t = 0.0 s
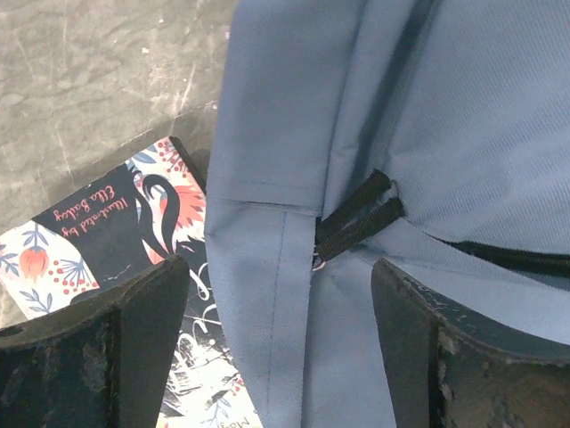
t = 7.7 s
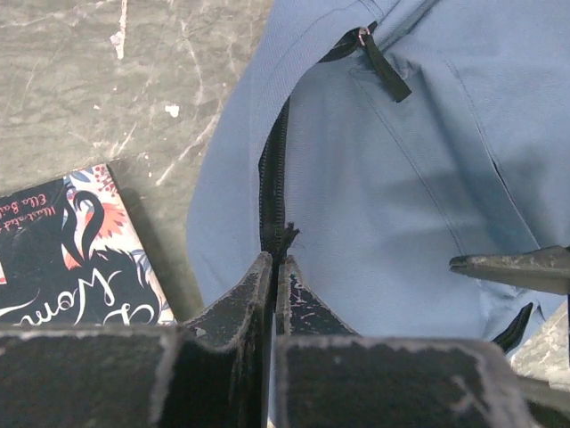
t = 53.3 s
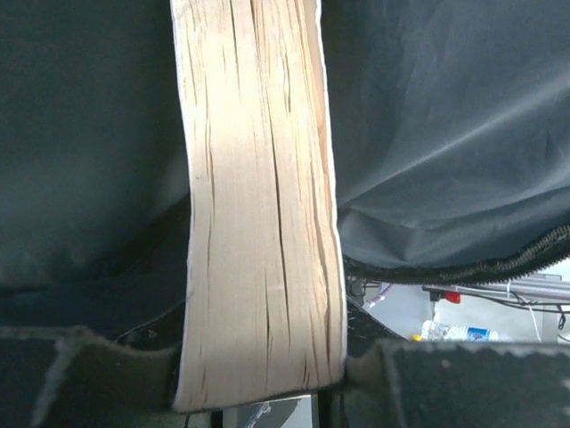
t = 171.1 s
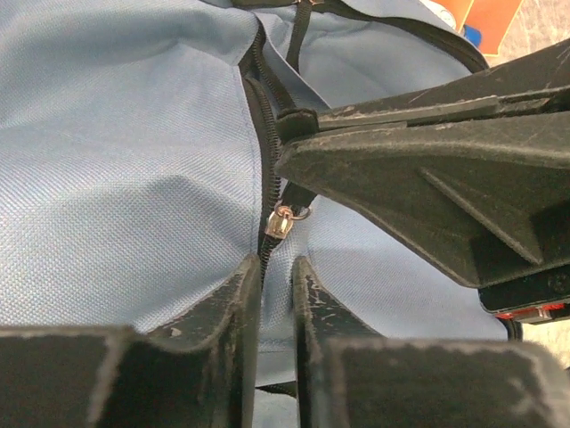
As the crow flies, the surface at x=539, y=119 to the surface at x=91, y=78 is 6.8 inches.
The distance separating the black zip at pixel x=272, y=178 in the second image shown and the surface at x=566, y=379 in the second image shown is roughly 15.5 inches.
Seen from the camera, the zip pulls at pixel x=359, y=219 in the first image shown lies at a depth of 7.2 inches.
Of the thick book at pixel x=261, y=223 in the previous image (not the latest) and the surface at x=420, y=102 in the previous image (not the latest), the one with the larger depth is the surface at x=420, y=102 in the previous image (not the latest).
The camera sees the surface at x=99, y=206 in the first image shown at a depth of 9.1 inches.
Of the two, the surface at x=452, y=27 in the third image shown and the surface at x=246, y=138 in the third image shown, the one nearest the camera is the surface at x=246, y=138 in the third image shown.
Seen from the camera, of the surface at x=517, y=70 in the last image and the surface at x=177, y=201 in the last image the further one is the surface at x=177, y=201 in the last image.
